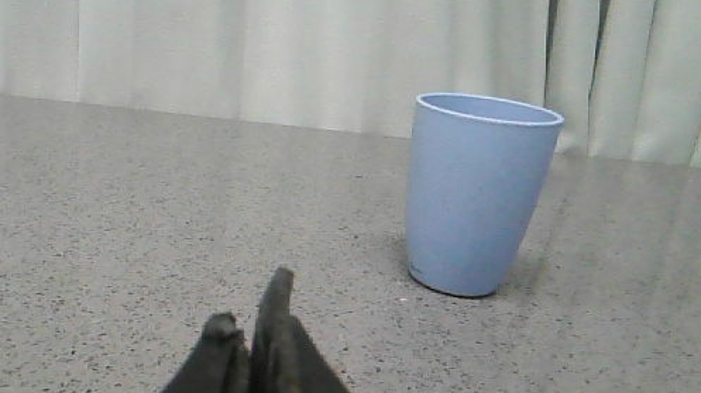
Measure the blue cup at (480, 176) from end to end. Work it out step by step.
Actual span ≈ 12.1 cm
Opposite edges: (463, 295), (492, 97)
Span in the image = √((492 − 463)² + (295 − 97)²) = 200 px
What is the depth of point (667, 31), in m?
0.75
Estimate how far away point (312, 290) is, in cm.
38.8
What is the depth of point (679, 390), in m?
0.33
